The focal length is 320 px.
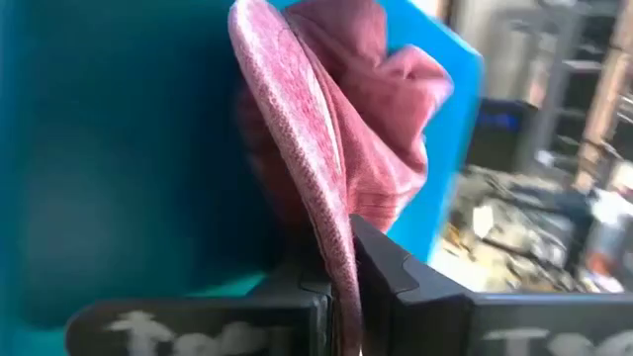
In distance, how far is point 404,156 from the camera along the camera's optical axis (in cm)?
15.9

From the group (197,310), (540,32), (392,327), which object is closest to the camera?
(197,310)

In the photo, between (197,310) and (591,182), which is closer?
(197,310)

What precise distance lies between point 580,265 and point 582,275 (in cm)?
8.5

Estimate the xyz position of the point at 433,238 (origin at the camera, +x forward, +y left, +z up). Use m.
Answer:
(0.254, -0.094, -0.048)

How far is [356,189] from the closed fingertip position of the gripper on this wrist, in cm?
3.2

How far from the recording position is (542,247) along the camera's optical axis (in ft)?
10.276

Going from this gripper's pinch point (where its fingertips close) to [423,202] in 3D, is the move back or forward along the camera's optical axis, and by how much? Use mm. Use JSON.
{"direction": "forward", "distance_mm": 132}

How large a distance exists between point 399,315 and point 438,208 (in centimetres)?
20.4

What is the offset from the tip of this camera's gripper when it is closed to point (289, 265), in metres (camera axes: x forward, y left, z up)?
(-0.039, 0.016, 0.000)

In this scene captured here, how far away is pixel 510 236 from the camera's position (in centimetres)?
335.4

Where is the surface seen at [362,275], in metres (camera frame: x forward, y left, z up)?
(0.081, -0.012, -0.024)

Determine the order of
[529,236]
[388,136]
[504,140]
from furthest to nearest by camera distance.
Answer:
[529,236], [504,140], [388,136]

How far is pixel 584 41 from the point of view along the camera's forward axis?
2400 mm

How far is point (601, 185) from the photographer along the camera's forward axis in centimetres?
270.2

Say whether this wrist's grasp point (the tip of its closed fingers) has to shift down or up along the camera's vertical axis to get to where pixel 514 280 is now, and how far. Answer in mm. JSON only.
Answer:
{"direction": "down", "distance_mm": 1032}

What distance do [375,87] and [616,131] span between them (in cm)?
337.7

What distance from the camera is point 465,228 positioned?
3145 mm

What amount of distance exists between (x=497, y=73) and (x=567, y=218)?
1.500m

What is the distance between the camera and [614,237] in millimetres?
2514

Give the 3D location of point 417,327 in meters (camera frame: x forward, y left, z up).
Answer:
(0.053, -0.017, -0.025)

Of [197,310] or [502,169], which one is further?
[502,169]

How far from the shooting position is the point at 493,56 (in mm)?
2712

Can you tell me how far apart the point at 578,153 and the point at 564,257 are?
104.6 centimetres

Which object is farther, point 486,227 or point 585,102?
point 486,227

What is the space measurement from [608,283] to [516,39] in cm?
213.8

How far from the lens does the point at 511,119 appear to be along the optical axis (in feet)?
7.507
